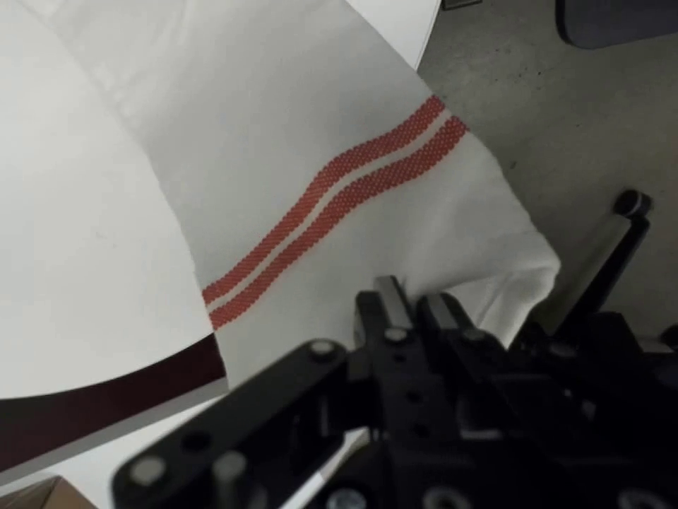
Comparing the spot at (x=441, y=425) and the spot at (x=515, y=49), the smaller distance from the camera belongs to the spot at (x=441, y=425).
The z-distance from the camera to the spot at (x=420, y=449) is 8.5 cm.
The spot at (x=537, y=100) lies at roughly 109.9 cm from the camera.
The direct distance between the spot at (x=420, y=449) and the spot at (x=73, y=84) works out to 38.5 cm.
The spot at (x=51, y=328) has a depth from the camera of 48.3 cm.
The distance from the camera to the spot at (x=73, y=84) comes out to 37.0 cm.
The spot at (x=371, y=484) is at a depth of 8.6 cm.
